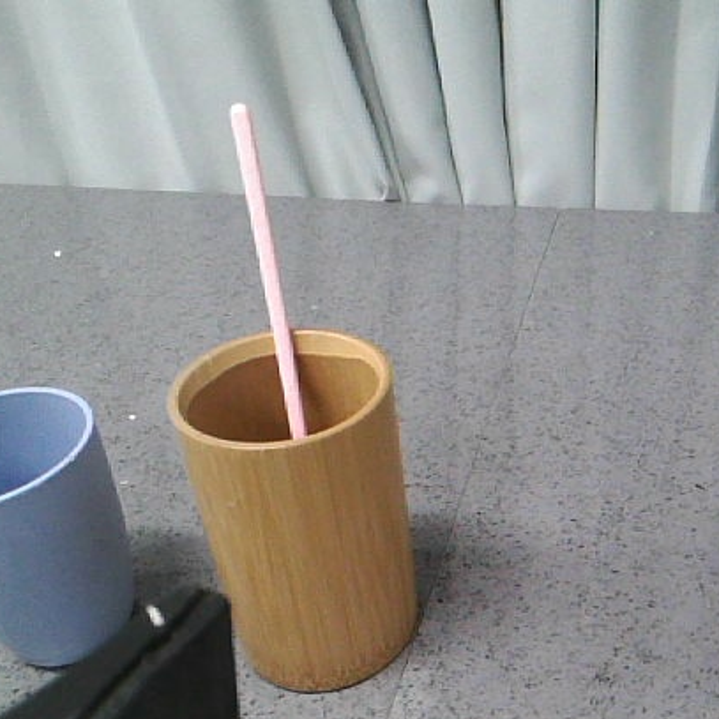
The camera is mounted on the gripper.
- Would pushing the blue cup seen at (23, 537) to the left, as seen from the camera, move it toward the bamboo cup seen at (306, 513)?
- No
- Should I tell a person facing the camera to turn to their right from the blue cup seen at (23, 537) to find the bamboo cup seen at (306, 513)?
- No
